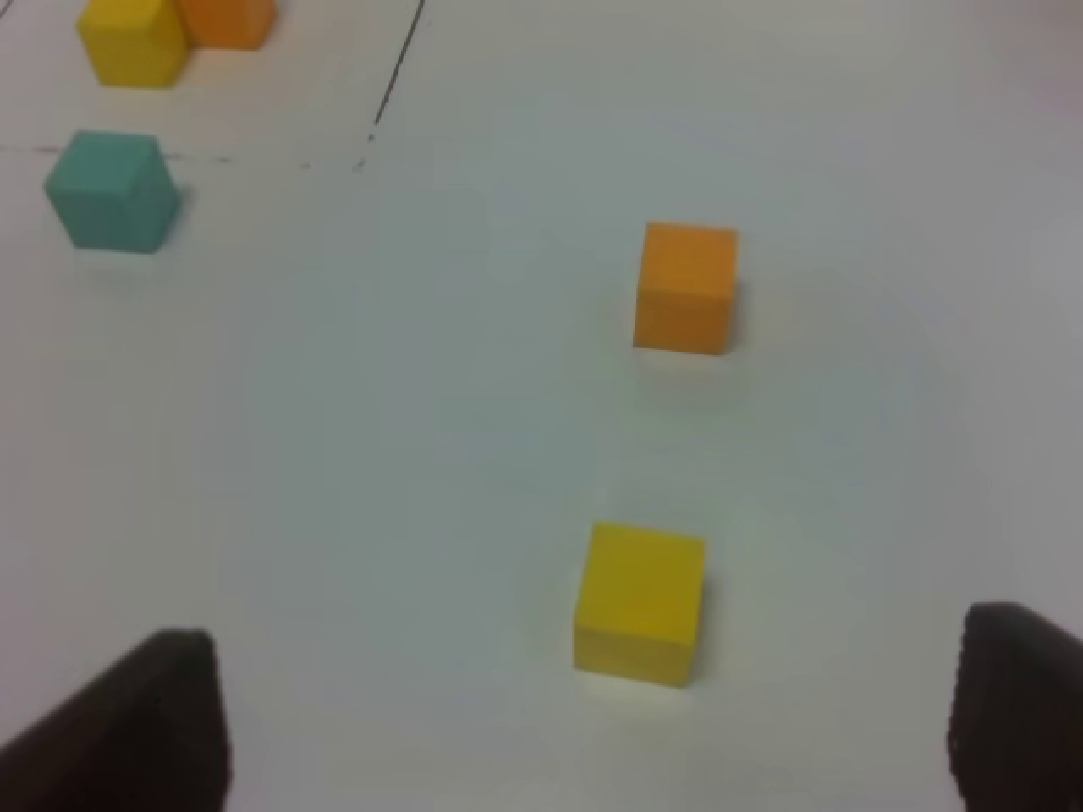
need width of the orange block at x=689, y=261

41 millimetres

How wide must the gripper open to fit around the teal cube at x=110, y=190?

62 millimetres

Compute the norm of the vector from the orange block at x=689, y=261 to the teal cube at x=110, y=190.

269 millimetres

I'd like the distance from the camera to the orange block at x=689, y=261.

447 millimetres

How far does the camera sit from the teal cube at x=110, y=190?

483 millimetres

